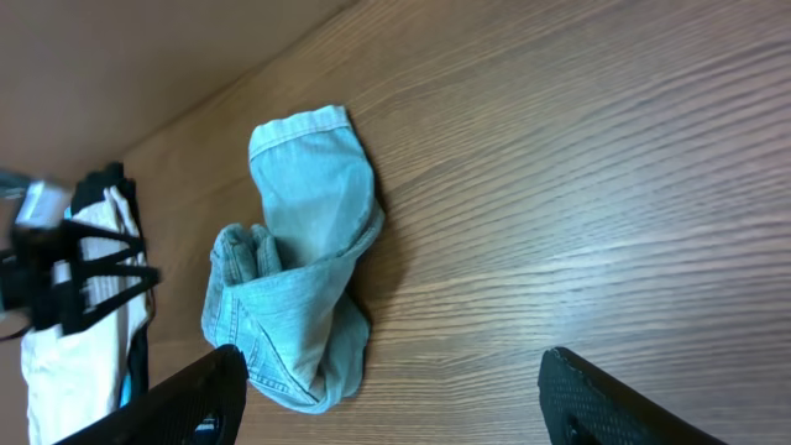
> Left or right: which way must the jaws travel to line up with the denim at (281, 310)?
That's left.
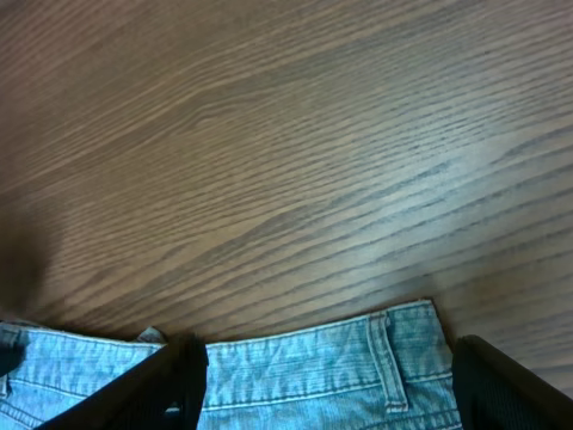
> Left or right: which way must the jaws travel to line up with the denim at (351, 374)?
That's right.
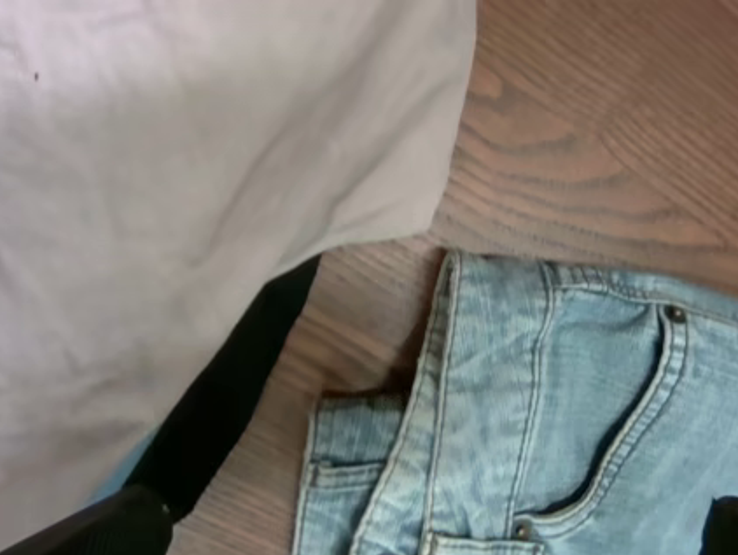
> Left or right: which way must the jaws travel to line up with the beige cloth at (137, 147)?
That's left.
